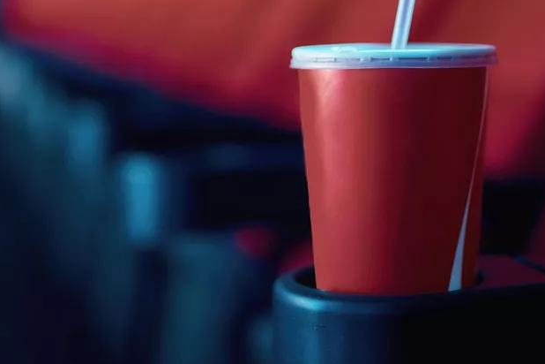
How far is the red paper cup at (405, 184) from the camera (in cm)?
45.9
